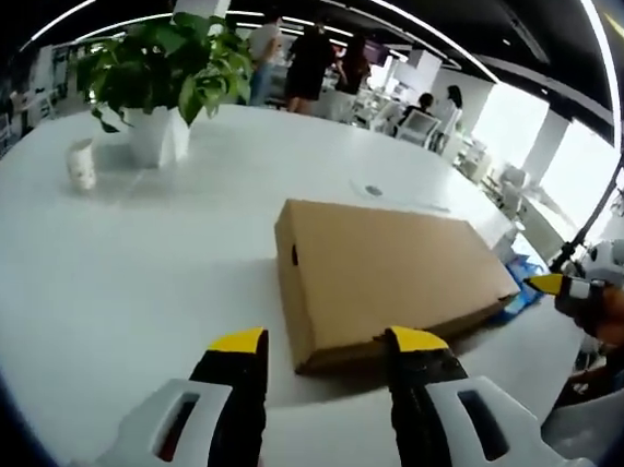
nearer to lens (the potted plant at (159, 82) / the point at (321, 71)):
the potted plant at (159, 82)
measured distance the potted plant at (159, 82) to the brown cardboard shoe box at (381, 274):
40.8 cm
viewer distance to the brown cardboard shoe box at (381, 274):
18.9 cm
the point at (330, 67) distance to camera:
216.3 cm
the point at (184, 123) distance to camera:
36.8 cm
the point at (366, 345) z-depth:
14.4 cm
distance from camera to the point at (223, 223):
31.4 cm
